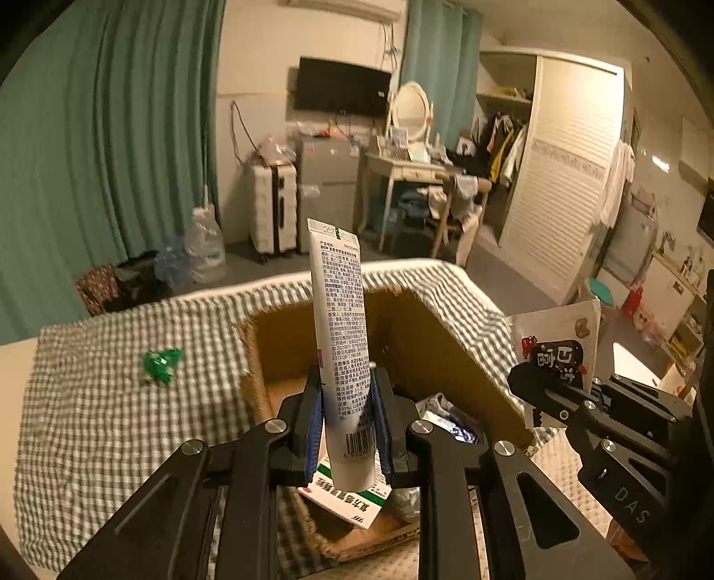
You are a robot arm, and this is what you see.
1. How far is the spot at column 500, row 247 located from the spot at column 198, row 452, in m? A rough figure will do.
2.56 meters
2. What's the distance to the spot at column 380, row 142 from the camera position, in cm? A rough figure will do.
173 centimeters
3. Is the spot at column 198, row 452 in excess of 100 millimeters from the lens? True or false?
false
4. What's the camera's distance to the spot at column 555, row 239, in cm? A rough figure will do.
159 centimeters
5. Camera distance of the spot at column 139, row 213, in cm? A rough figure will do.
150 centimeters
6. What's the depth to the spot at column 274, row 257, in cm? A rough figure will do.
178 centimeters
